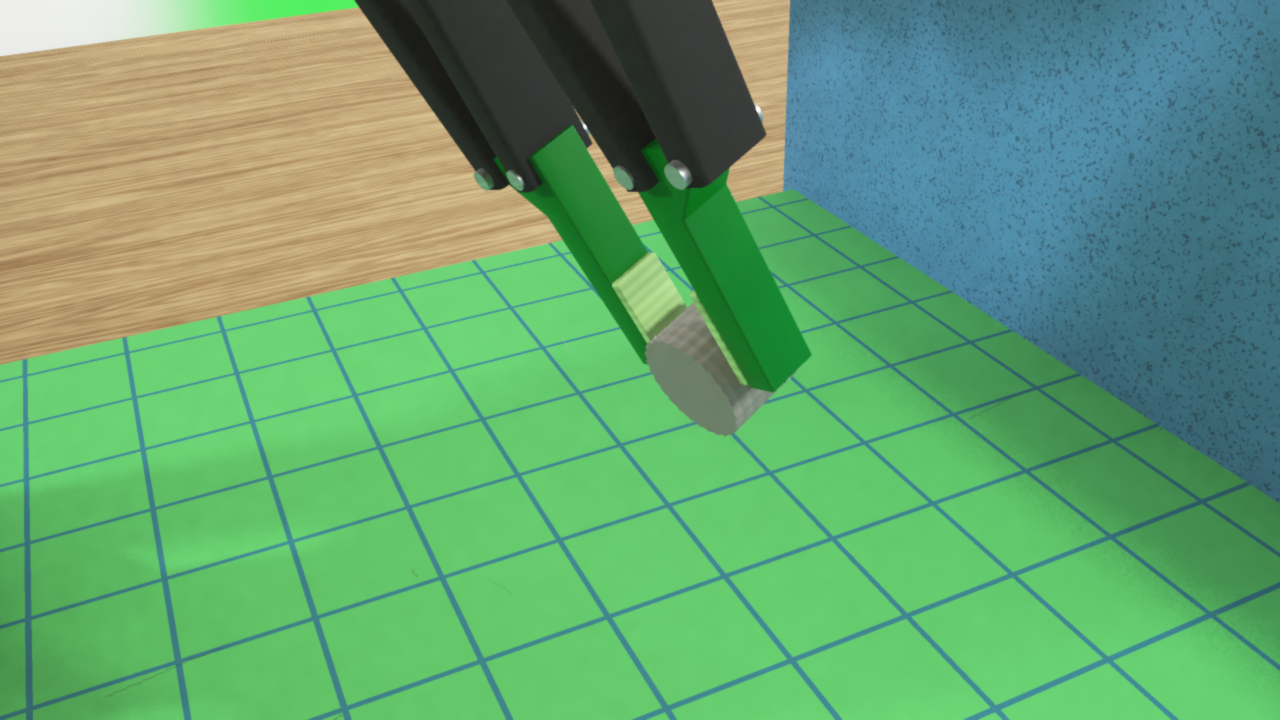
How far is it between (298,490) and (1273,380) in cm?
37.4

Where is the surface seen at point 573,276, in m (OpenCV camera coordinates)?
(-0.036, -0.045, 0.616)

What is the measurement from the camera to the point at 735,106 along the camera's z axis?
176mm

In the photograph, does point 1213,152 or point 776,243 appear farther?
point 776,243

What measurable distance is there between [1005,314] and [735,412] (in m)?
0.371

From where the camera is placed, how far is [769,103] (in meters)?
3.328

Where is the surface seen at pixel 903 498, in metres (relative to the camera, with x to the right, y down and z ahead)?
(0.102, 0.053, 0.445)

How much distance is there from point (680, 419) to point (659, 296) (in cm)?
26.4

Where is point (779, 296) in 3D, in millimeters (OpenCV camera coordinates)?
(25, -11, 207)

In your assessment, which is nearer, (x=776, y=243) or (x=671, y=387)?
(x=671, y=387)

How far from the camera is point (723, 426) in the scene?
0.745ft

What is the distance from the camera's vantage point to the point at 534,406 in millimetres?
508

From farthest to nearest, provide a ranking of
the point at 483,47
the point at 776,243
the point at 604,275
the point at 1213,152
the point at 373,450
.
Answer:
1. the point at 776,243
2. the point at 373,450
3. the point at 1213,152
4. the point at 604,275
5. the point at 483,47

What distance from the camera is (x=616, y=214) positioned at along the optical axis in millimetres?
230

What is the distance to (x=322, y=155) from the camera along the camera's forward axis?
10.090ft

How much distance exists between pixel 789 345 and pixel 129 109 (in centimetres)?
367.6

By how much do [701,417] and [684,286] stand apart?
37.3 cm

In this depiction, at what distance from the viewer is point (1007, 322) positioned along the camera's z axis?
0.554 m

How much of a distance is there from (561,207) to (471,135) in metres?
0.025

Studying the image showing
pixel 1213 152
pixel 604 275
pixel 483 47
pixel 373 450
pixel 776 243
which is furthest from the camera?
pixel 776 243

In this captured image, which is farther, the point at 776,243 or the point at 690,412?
the point at 776,243

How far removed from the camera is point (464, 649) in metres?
0.383

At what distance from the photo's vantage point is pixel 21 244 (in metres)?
2.643
